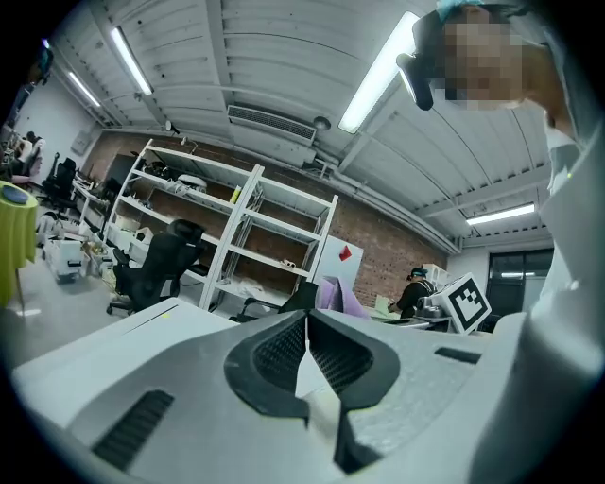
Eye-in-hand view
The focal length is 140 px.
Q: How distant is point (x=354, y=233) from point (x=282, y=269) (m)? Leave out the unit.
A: 1.454
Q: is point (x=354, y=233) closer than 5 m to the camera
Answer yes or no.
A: yes
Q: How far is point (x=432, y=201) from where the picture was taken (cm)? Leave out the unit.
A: 229.7
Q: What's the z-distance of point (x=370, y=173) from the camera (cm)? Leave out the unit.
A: 239.1
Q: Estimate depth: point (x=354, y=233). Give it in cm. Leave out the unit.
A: 258.6
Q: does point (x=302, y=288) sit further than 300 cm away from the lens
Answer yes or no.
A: no
